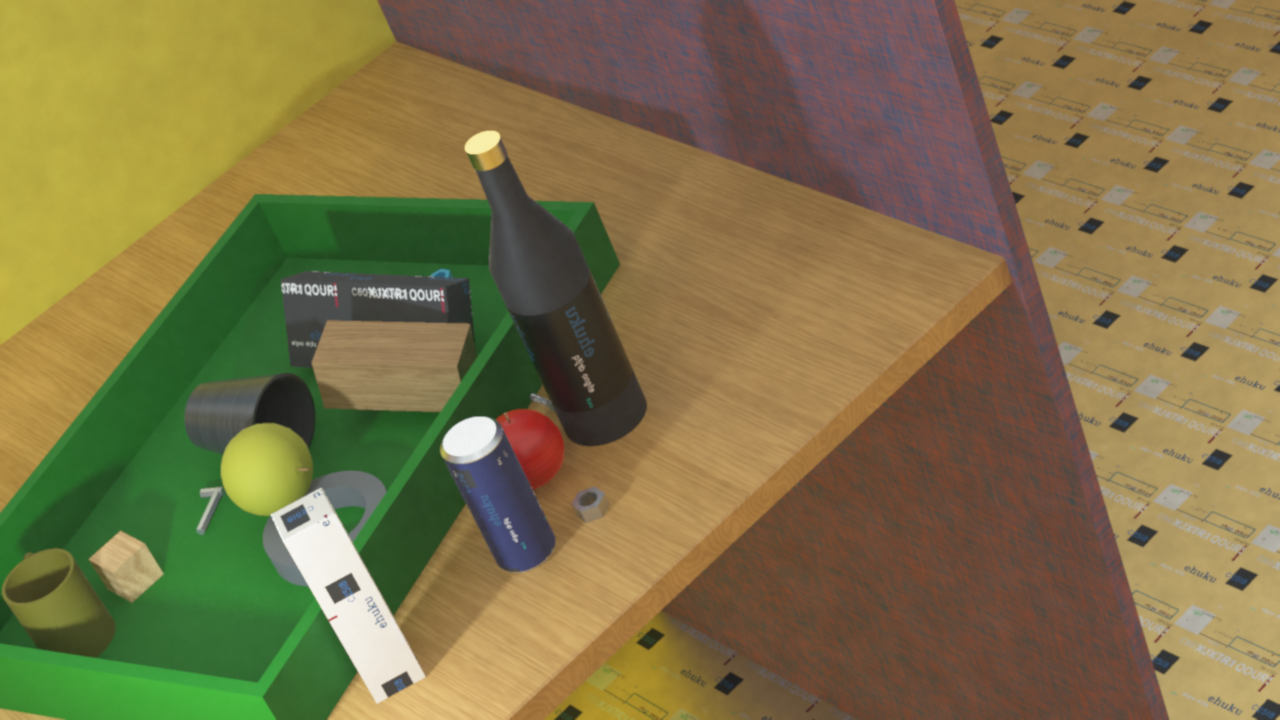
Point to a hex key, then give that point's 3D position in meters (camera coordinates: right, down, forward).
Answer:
[210,507], at (-0.384, 0.132, 2.292)

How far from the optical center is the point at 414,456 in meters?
2.143

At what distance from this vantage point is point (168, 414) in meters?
2.438

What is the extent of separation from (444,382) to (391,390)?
0.170 ft

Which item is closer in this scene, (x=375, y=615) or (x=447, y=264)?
(x=375, y=615)

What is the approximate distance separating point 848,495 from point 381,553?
782mm

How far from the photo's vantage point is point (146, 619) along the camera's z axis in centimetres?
221.3

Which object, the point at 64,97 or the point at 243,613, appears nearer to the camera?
the point at 243,613

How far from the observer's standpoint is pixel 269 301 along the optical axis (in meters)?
2.529

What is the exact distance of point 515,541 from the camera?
207.6 cm

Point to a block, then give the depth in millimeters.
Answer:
[126,566], 2223 millimeters

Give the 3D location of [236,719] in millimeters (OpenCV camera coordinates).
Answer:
(-318, 283, 2020)

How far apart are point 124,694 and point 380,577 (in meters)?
0.226

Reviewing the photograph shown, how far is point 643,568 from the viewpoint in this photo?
2.059m

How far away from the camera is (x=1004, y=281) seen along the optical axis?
7.277 ft

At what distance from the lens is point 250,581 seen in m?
2.206

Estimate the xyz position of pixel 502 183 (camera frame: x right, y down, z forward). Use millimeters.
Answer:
(-110, -141, 2052)

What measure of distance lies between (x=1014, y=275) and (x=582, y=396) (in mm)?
390

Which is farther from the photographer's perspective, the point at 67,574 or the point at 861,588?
the point at 861,588
